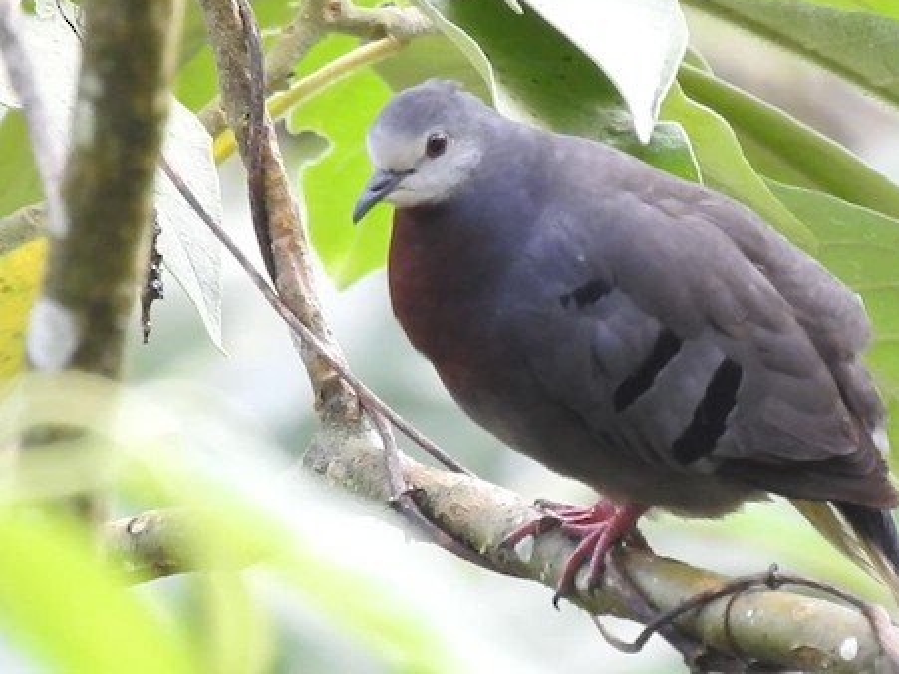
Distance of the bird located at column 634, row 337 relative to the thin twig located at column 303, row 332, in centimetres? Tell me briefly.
Looks like 11.0 centimeters.

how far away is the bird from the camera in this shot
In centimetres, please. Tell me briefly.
Somewhere near 74.3 centimeters.

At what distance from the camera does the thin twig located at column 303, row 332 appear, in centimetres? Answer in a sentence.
It's roughly 65.8 centimeters from the lens.

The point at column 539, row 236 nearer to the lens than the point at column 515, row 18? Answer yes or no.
no

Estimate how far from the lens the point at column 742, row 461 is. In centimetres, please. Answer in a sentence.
Its depth is about 75.1 centimeters.

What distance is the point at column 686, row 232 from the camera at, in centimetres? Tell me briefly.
Around 76.0 centimeters.

